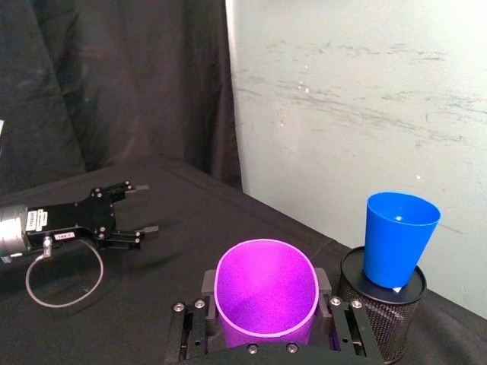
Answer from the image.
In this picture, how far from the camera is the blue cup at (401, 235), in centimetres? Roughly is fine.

26 cm

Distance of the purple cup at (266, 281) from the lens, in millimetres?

170 mm

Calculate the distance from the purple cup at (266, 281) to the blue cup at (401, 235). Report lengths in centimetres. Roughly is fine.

15 cm

